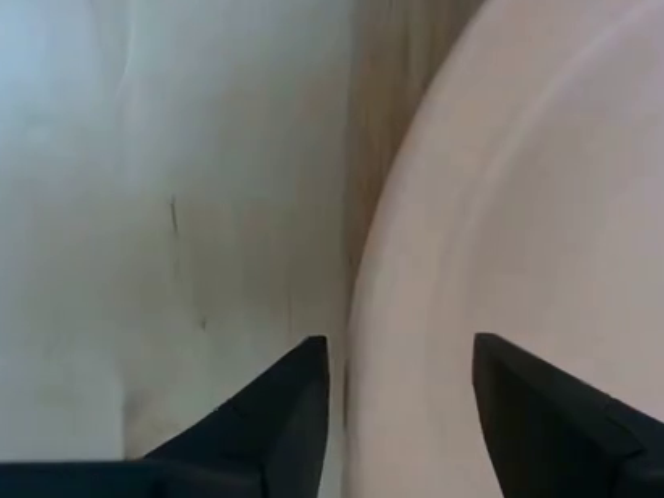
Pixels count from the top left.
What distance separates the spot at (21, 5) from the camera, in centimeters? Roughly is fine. Somewhere near 10 centimeters.
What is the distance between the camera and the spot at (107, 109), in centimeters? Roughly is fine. 11 centimeters from the camera.
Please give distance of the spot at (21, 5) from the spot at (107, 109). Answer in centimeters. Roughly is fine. Best guess: 2 centimeters.
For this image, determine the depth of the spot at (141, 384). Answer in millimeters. About 125 millimeters from the camera.
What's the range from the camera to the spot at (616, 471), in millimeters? Estimated at 56 millimeters.
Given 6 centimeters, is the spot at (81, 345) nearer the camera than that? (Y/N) N
